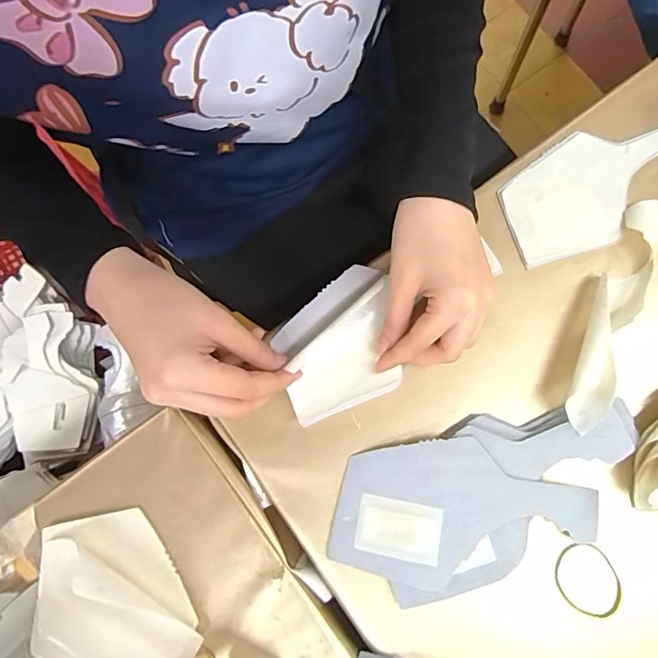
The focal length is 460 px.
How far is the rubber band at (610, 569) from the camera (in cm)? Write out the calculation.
Opposite edges: (590, 544), (590, 617)
True size ~ 4.9 cm
Size in the image = 617 - 544 = 73 px
Distance = focal length * true size / size in the image = 460 * 4.9 / 73 = 30.9 cm
